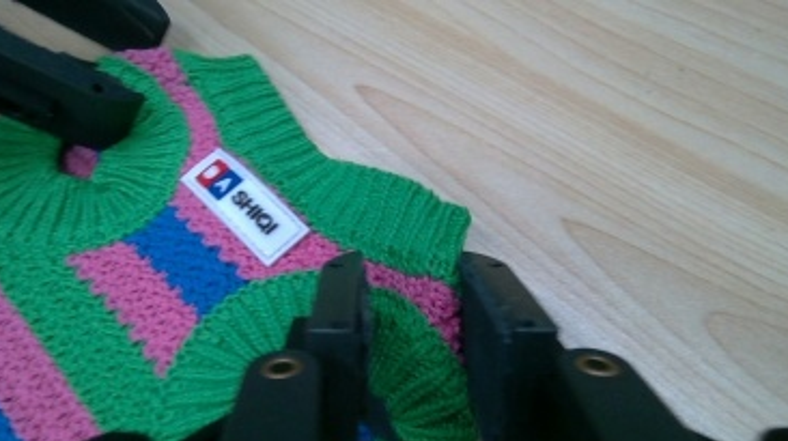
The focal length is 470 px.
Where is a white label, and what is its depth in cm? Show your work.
Pixel: (233, 194)
Endpoints: (226, 223), (264, 185)
Apparent size = √((264 − 226)² + (223 − 185)²) = 54 px
True size ≈ 1.4 cm
Depth = focal length × true size ÷ apparent size = 470 × 1.4 ÷ 54 = 12.2 cm
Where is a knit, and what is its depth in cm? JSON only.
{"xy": [104, 306], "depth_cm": 9.5}
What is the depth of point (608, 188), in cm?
13.0
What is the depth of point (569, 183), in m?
0.131
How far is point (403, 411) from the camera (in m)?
0.081
